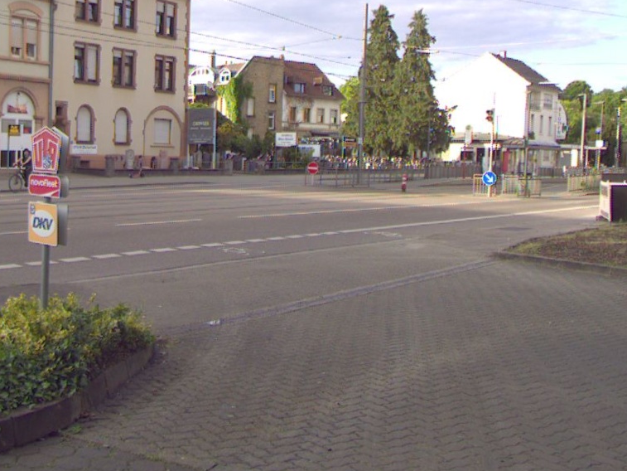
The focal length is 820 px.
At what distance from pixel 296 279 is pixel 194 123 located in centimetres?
4188

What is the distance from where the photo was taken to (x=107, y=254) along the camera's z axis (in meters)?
13.1

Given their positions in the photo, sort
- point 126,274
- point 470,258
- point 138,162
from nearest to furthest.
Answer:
point 126,274 → point 470,258 → point 138,162

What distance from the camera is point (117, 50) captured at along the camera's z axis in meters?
47.1

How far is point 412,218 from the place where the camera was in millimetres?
22607

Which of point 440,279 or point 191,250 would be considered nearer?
point 440,279

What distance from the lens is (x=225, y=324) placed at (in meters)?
8.25

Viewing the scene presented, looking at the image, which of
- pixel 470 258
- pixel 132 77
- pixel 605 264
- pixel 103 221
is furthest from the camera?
pixel 132 77

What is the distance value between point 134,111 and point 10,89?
9.79 metres

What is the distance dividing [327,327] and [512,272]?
496 centimetres

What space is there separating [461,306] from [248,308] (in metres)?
2.35

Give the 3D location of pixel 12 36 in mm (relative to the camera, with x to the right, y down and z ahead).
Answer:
(-15636, -9945, 40099)

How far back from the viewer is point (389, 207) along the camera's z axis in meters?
25.5

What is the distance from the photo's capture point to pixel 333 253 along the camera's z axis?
1446 cm

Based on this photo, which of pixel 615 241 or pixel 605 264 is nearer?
pixel 605 264

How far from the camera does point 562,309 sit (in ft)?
31.1

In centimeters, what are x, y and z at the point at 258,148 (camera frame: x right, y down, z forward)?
(-445, -662, 6420)

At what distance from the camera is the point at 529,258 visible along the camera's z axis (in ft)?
45.0

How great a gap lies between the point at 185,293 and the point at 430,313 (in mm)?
2835

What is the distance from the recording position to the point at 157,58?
50.5 metres

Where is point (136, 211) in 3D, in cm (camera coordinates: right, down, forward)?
(-444, -57, 2001)

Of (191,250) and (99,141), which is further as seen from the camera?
(99,141)

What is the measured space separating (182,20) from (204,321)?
46668 mm
